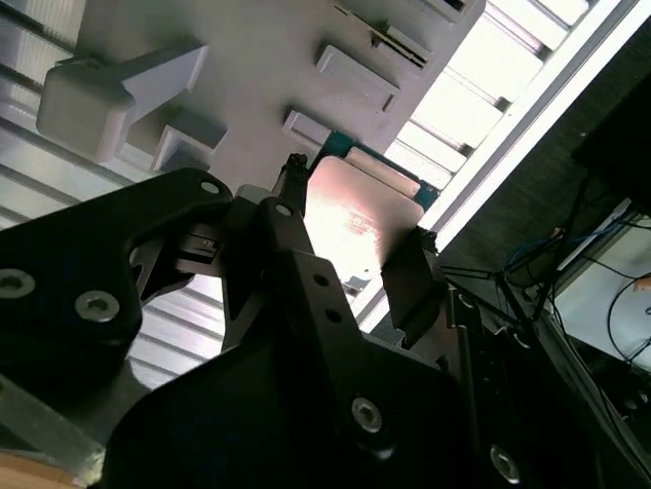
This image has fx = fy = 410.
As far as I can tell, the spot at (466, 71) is 27.9 centimeters from the camera.
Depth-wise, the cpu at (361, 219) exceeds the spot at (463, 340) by 5.0 centimeters.
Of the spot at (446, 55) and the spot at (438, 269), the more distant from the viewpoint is the spot at (446, 55).
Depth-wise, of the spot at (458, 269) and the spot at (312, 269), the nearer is the spot at (312, 269).
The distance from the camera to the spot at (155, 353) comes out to 43.1 centimeters.
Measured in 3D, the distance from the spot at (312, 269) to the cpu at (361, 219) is 6.1 centimeters.
